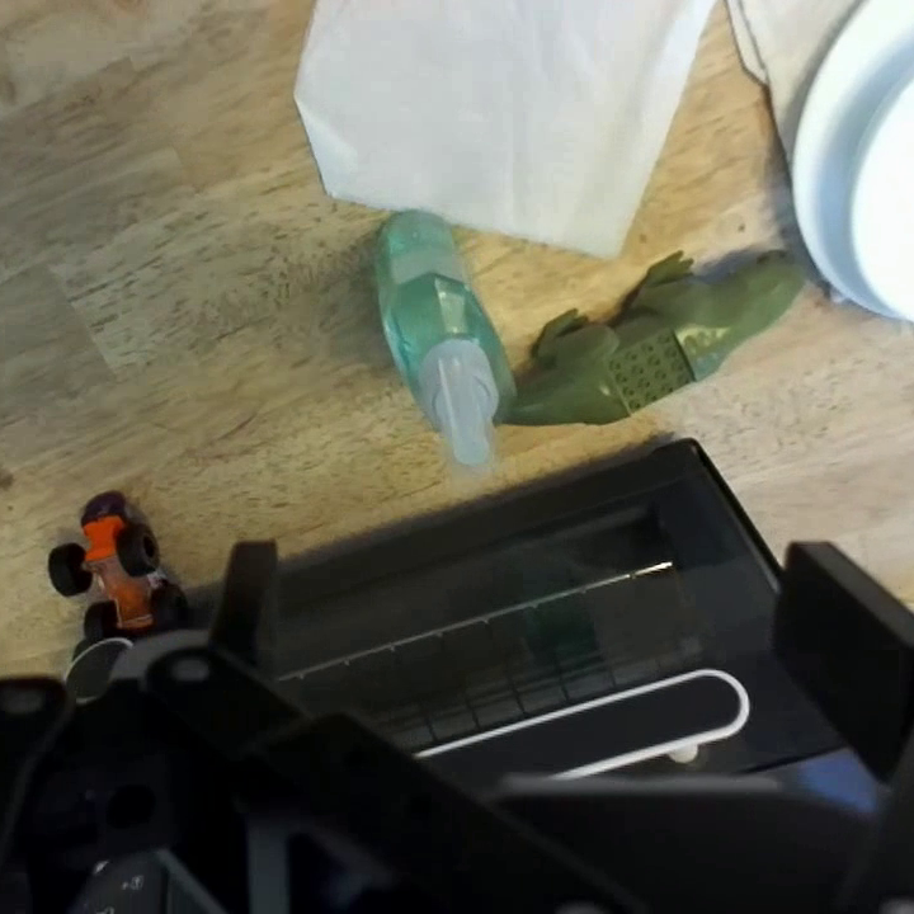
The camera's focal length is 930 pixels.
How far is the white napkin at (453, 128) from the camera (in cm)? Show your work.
True size ≈ 16.4 cm
Opposite edges: (305, 128), (668, 128)
Size in pixels = 668 - 305 = 363 px
Depth = focal length × true size / size in pixels = 930 × 16.4 / 363 = 42.0 cm
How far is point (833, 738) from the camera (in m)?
0.335
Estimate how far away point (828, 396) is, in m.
0.488
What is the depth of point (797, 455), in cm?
50.5
